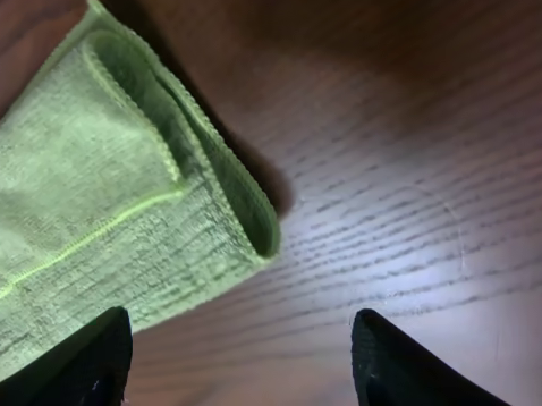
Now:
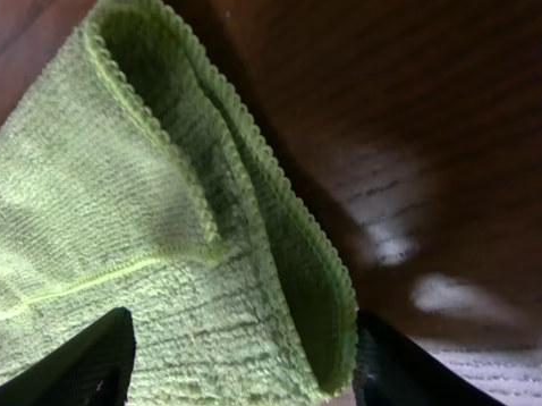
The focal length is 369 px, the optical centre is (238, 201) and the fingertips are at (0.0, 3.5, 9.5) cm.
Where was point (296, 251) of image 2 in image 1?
[231, 186]
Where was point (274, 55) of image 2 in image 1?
[203, 58]
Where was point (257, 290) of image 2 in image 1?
[213, 205]
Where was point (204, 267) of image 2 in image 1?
[172, 204]
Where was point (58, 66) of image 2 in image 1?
[62, 73]
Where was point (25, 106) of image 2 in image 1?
[31, 103]
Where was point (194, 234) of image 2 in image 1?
[163, 179]
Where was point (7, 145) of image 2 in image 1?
[10, 137]
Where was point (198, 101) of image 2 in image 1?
[157, 90]
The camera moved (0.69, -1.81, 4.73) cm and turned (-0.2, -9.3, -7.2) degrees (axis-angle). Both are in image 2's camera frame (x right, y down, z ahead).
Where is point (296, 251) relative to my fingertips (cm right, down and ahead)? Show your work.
Same point in image 1: (231, 186)
Lens distortion: small
Corrected for the turn = (231, 186) rotated by (0.2, 9.3, 7.2) degrees = (293, 188)
Disparity in y = 188 - 251 = -63 px
Pixels from centre = 188 - 201 = -13 px
Depth = (focal length × move down - pixels from centre × move ahead) / disparity = (369 × (-1.81) - (-13) × 4.73) / (-63) = (-667.89 - (-61.49)) / (-63) = -606.4 / (-63) = 9.6 cm
Right of the camera = (x - centre x) × depth / focal length = (296 - 238) × 9.6 / 369 = 1.5 cm
Down from the camera = (y - centre y) × depth / focal length = (251 - 201) × 9.6 / 369 = 1.3 cm
Offset = (right, down, depth) - fingertips = (1.5, 1.3, 9.6) - (0.0, 3.5, 9.5) = (1.5, -2.2, 0.1) cm
Between the fingers? no
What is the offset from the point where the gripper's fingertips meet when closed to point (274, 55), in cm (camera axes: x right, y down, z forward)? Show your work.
Same point in image 1: (203, 58)
Lens distortion: small
Corrected for the turn = (203, 58) rotated by (0.2, 9.3, 7.2) degrees = (281, 57)
Disparity in x = 281 - 274 = 7 px, too small to triangulate
Depth ≈ 8.2 cm
Right of the camera = (x - centre x) × depth / focal length = (274 - 238) × 8.2 / 369 = 0.8 cm
Down from the camera = (y - centre y) × depth / focal length = (55 - 201) × 8.2 / 369 = -3.2 cm
Offset = (right, down, depth) - fingertips = (0.8, -3.2, 8.2) - (0.0, 3.5, 9.5) = (0.8, -6.7, -1.3) cm
Between the fingers? no
